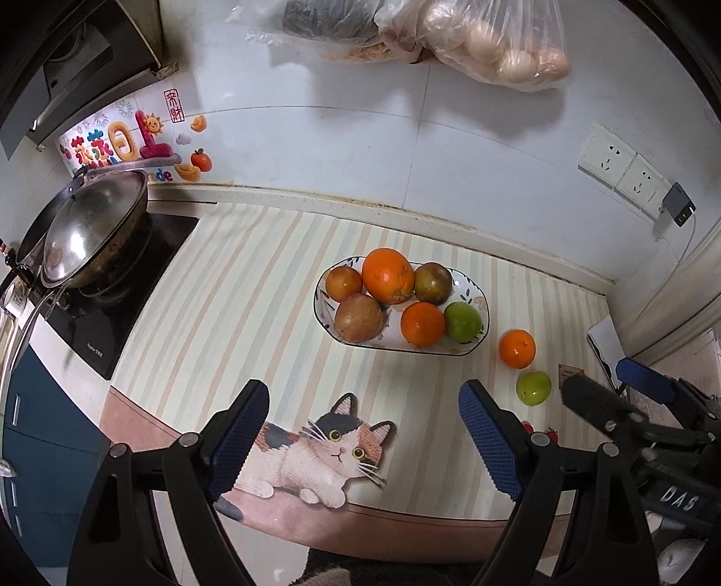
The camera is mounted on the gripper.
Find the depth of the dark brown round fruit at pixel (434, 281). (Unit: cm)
~39 centimeters.
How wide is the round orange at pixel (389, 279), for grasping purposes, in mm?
~74 millimeters.
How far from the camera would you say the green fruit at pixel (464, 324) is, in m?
~0.37 meters.
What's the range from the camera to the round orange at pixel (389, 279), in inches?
~15 inches.
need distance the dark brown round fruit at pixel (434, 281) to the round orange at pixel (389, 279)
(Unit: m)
~0.07 meters.
